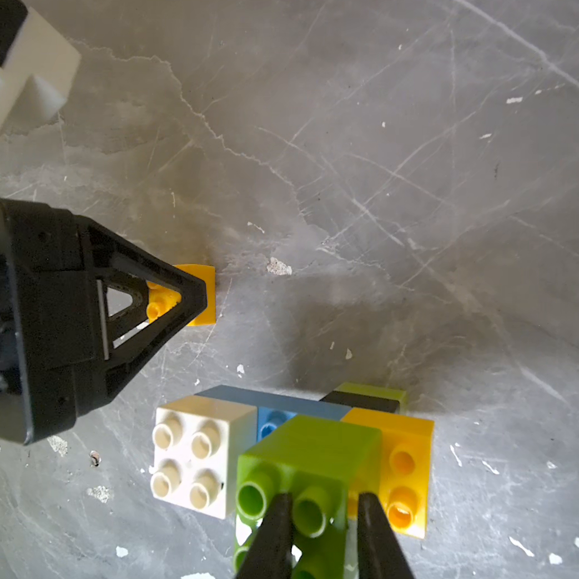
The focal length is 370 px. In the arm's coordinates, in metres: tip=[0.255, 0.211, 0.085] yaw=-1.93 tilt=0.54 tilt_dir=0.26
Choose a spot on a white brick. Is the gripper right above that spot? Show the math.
White brick: pixel (197, 461)
Where the gripper would land: (323, 511)
Error right in the picture ≈ -0.048 m
Error up in the picture ≈ -0.001 m
Picture right, in the arm's axes = (cos(yaw), sin(yaw)) = (cos(-1.93), sin(-1.93)) = (-0.352, -0.936)
Picture up, in the arm's axes = (-sin(yaw), cos(yaw)) = (0.936, -0.352)
Move = error right · picture right + error up · picture up = -0.048 · (-0.352, -0.936) + (-0.001) · (0.936, -0.352) = (0.016, 0.045) m
New position = tip + move = (0.255, 0.211) + (0.016, 0.045) = (0.271, 0.256) m
Distance to move = √(0.016² + 0.045²) = 0.048 m
Lined up (within 0.02 m)? 0.048 ≥ 0.02, so no
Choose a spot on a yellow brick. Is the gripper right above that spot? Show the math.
Yellow brick: pixel (405, 466)
Where the gripper would land: (323, 511)
Error right in the picture ≈ 0.018 m
Error up in the picture ≈ 0.004 m
Picture right, in the arm's axes = (cos(yaw), sin(yaw)) = (cos(-1.93), sin(-1.93)) = (-0.352, -0.936)
Picture up, in the arm's axes = (-sin(yaw), cos(yaw)) = (0.936, -0.352)
Move = error right · picture right + error up · picture up = 0.018 · (-0.352, -0.936) + 0.004 · (0.936, -0.352) = (-0.003, -0.018) m
New position = tip + move = (0.255, 0.211) + (-0.003, -0.018) = (0.252, 0.193) m
Distance to move = √((-0.003)² + (-0.018)²) = 0.018 m
Lined up (within 0.02 m)? 0.018 < 0.02, so yes
